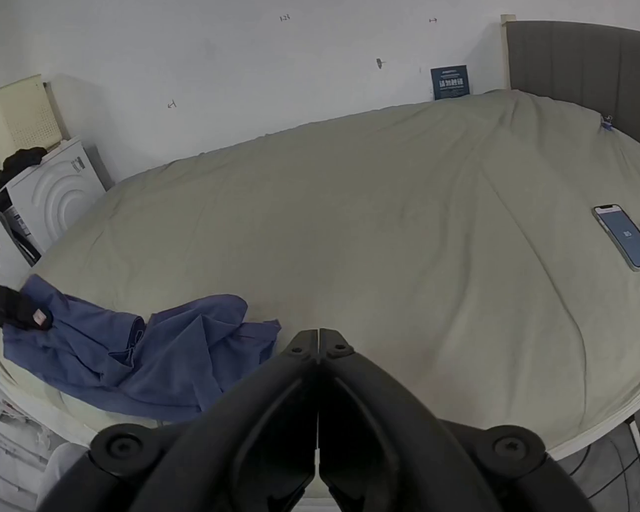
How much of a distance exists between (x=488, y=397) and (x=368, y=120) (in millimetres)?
915

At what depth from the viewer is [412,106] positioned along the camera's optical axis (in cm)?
95.1

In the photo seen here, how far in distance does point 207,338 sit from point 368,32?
1219 millimetres

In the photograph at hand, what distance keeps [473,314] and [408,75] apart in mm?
1126

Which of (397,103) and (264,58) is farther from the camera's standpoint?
(397,103)

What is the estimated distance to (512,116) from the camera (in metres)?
0.638

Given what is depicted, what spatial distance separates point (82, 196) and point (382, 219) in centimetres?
154.2

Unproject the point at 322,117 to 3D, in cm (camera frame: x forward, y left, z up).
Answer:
(115.8, -1.1, 61.8)

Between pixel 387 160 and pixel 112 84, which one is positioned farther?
pixel 112 84

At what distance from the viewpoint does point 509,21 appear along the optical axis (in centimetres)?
70.2

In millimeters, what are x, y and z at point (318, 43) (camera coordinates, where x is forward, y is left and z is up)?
(941, 6, 872)

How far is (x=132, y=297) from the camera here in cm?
47.1

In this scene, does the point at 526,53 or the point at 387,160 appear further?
the point at 526,53

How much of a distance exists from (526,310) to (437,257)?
143mm

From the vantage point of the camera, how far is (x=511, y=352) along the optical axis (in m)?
0.248

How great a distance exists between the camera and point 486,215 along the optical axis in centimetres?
40.3

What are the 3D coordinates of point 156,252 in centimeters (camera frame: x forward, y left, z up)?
(57.4, 37.2, -0.1)

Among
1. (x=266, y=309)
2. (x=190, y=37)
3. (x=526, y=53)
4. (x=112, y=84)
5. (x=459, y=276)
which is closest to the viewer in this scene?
(x=459, y=276)

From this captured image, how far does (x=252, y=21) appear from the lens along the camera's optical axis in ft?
2.860

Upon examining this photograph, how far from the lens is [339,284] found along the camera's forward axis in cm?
38.9

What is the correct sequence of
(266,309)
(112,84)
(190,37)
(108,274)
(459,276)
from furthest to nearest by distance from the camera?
(112,84) → (190,37) → (108,274) → (266,309) → (459,276)

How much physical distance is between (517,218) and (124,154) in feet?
5.847

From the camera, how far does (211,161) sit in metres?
0.994
